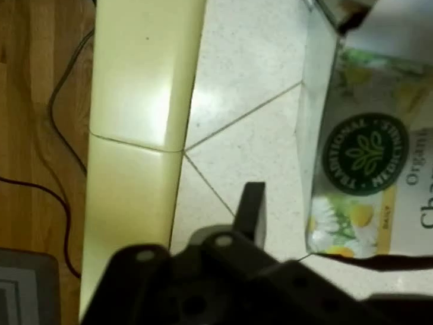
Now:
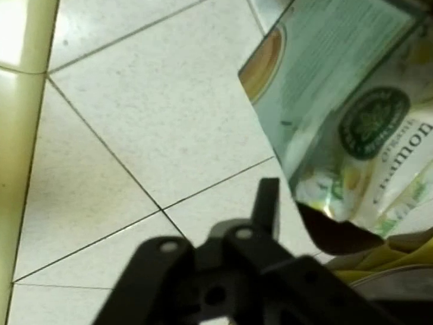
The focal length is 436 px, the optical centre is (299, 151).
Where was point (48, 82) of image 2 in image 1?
[185, 158]
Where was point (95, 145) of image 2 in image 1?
[222, 210]
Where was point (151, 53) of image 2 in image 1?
[265, 128]
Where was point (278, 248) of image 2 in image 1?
on the gripper
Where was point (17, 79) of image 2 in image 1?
[162, 157]
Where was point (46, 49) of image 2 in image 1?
[183, 131]
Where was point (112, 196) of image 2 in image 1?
hidden
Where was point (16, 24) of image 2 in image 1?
[162, 114]
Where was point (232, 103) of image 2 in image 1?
hidden
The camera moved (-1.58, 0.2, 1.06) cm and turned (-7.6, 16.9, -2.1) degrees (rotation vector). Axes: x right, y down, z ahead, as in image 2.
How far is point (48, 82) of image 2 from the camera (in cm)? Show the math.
Same point in image 1: (185, 158)
Lens distortion: small
Without the rotation = (185, 158) rotated by (7.6, -16.9, 2.1) degrees = (30, 89)
Parallax in x = 30 − 48 = -18 px
Pixels from centre = 30 − 299 = -269 px
Depth = (focal length × move right − pixels from centre × move ahead) ÷ parallax = (436 × (-1.58) − (-269) × 1.06) ÷ (-18) = (-688.88 − (-285.14)) ÷ (-18) = -403.74 ÷ (-18) = 22.4 cm
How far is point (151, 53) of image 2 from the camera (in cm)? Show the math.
Same point in image 1: (265, 128)
Lens distortion: small
Without the rotation = (265, 128) rotated by (7.6, -16.9, 2.1) degrees = (129, 61)
Parallax in x = 129 − 151 = -22 px
Pixels from centre = 129 − 299 = -170 px
Depth = (focal length × move right − pixels from centre × move ahead) ÷ parallax = (436 × (-1.58) − (-170) × 1.06) ÷ (-22) = (-688.88 − (-180.2)) ÷ (-22) = -508.68 ÷ (-22) = 23.1 cm
